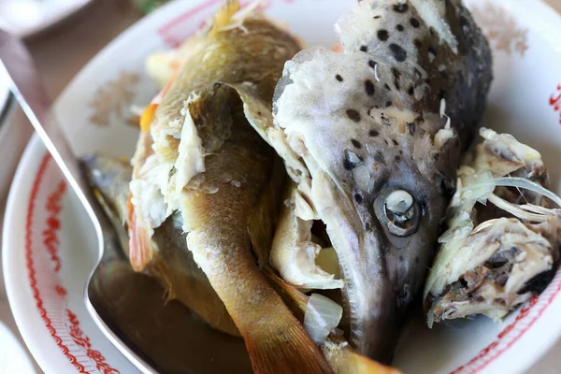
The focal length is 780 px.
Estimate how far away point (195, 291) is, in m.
0.320
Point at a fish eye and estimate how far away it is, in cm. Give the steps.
Position in the image: (397, 211)
Opposite edges: (381, 192), (413, 232)
Span in pixels = sqrt((413 - 381)^2 + (232 - 192)^2) = 51 px
Real span ≈ 1.8 cm
Distance from the camera = focal length * real span / span in pixels = 780 * 1.8 / 51 = 27.5 cm
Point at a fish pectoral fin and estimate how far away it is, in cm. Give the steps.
Position in the image: (137, 241)
Opposite edges: (129, 196), (143, 268)
Span in pixels = sqrt((143 - 129)^2 + (268 - 196)^2) = 73 px
Real span ≈ 3.0 cm
Distance from the camera = focal length * real span / span in pixels = 780 * 3.0 / 73 = 32.1 cm
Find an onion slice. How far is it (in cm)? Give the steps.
Position in the image: (321, 317)
Opposite edges: (316, 343), (324, 296)
Span in pixels = sqrt((324 - 316)^2 + (343 - 296)^2) = 48 px
Real span ≈ 1.7 cm
Distance from the camera = focal length * real span / span in pixels = 780 * 1.7 / 48 = 27.6 cm
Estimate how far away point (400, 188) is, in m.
0.276
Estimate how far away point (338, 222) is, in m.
0.270
